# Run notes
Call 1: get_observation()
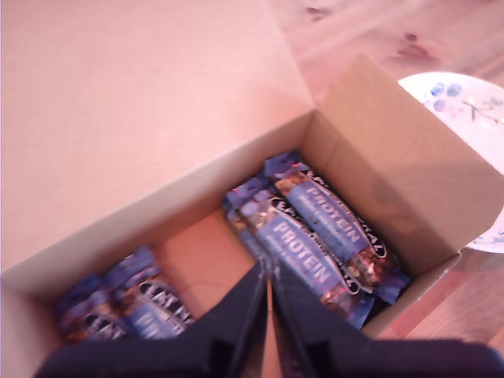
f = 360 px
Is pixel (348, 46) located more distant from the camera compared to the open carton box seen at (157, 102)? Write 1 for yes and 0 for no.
1
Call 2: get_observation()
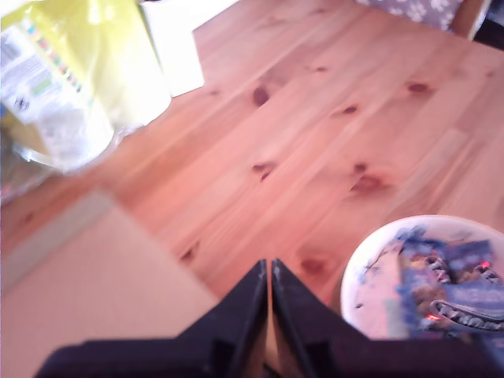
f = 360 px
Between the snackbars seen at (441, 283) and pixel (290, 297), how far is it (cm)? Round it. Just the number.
29
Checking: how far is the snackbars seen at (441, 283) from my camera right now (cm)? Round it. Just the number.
33
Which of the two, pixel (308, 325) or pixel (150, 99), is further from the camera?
pixel (150, 99)
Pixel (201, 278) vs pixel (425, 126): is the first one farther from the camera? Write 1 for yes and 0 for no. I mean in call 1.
1
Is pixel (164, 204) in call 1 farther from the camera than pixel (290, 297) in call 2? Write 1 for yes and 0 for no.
1
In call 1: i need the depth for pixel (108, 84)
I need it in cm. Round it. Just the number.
22
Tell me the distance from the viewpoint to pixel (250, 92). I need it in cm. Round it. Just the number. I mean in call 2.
55
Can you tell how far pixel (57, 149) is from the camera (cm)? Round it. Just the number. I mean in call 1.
21
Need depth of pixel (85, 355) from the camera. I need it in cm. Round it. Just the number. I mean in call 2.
6
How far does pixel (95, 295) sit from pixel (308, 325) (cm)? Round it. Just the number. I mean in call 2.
20
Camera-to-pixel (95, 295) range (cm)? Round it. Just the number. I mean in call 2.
24
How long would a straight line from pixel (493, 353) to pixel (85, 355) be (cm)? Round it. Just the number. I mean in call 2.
34
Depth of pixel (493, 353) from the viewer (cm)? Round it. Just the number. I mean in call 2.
29
